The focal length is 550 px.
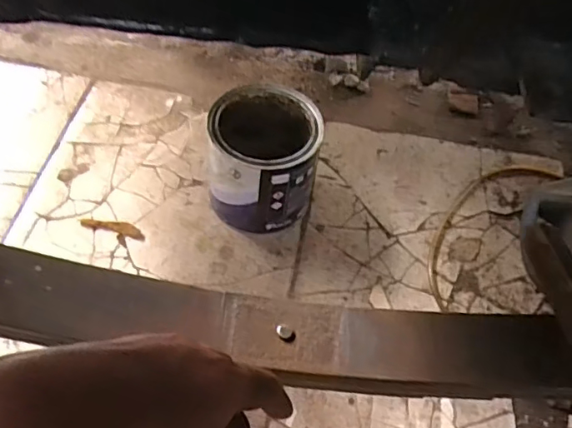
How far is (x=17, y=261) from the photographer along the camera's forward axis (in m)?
0.402

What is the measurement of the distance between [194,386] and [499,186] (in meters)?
0.728

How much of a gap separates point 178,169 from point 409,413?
45.8cm

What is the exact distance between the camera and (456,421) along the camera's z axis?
66.4 centimetres

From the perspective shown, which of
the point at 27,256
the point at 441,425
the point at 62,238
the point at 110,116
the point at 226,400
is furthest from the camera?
the point at 110,116

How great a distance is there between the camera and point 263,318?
17.74 inches

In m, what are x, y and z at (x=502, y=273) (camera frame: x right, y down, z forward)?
(0.307, 0.085, 0.782)

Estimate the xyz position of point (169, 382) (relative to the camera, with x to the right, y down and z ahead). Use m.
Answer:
(-0.045, 0.065, 0.213)

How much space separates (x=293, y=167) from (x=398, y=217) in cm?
21.0

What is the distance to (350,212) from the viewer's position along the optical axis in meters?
0.802

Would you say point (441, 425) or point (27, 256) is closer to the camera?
point (27, 256)

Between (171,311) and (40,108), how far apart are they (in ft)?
1.702

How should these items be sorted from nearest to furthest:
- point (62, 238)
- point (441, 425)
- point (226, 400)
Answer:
point (226, 400)
point (441, 425)
point (62, 238)

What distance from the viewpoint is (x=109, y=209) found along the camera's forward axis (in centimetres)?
76.4

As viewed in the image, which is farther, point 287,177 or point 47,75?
point 47,75

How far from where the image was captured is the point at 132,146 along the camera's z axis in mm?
820

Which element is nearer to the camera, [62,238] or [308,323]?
[308,323]

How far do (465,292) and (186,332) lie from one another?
465 mm

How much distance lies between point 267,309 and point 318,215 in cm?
35.3

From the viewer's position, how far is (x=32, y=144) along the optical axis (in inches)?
31.19

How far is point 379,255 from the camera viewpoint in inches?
30.44

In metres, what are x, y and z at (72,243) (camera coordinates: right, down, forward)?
(-0.284, 0.039, 0.733)

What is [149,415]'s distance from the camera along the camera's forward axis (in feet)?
0.663
